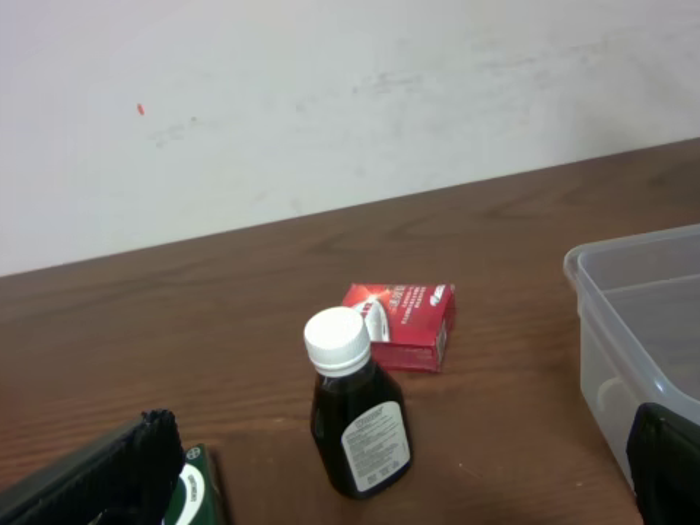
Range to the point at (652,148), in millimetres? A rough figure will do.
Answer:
The image puts the point at (652,148) at a depth of 585 millimetres.
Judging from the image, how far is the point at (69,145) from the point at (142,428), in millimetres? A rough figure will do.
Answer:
Measured in 3D, the distance from the point at (69,145) to the point at (142,428) is 575 millimetres.
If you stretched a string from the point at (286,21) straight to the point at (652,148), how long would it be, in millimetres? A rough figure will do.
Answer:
distance from the point at (286,21) to the point at (652,148) is roughly 481 millimetres
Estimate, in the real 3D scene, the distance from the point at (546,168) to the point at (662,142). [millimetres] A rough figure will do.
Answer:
Measured in 3D, the distance from the point at (546,168) to the point at (662,142) is 158 millimetres.
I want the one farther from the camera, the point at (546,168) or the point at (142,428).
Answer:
Of the two, the point at (546,168) and the point at (142,428), the farther is the point at (546,168).
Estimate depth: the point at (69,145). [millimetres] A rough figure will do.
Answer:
The point at (69,145) has a depth from the camera of 562 millimetres.
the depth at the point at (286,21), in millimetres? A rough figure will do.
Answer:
The point at (286,21) lies at roughly 503 millimetres from the camera.
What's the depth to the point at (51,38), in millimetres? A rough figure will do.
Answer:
The distance between the lens and the point at (51,38) is 508 millimetres.
